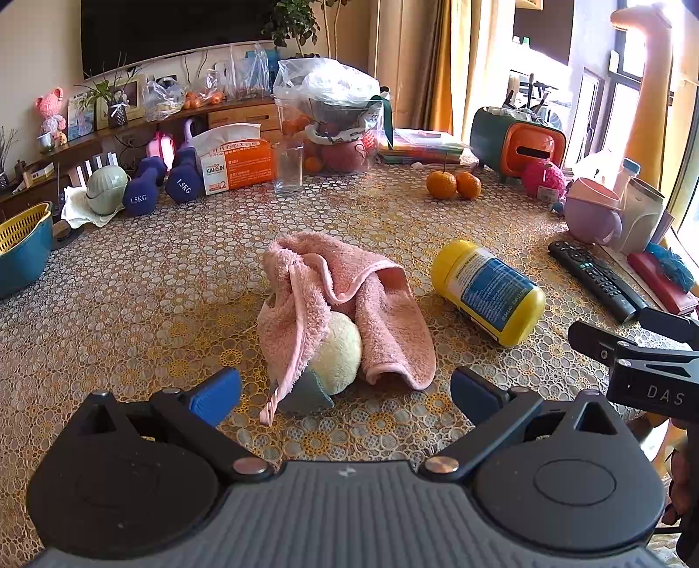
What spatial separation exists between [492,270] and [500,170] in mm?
448

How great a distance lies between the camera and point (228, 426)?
0.209m

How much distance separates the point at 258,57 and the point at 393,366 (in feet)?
5.955

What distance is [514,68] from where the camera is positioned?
1390mm

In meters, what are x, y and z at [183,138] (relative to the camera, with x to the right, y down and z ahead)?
(-0.851, -0.802, 1.430)

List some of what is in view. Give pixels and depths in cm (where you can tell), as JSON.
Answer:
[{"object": "pale yellow ball", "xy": [339, 354], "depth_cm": 21.2}, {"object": "pink towel", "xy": [345, 301], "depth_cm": 23.9}, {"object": "bottle", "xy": [487, 290], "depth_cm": 25.8}, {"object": "basket", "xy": [22, 249]}]

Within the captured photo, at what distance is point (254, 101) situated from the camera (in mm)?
1449

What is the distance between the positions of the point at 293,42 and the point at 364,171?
4.704 feet

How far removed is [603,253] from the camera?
0.427m

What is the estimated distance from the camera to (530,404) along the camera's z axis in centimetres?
7.6

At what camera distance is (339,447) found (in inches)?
8.05

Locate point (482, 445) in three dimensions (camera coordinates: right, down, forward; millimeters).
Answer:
(31, 35, 63)

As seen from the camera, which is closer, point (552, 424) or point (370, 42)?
point (552, 424)

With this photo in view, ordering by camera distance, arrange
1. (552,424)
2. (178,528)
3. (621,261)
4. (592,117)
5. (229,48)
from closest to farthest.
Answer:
1. (178,528)
2. (552,424)
3. (621,261)
4. (229,48)
5. (592,117)

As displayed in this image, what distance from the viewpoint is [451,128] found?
1.454 m

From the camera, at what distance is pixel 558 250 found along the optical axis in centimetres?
38.9

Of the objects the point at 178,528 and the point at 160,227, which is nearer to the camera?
the point at 178,528

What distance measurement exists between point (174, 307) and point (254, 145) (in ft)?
1.072
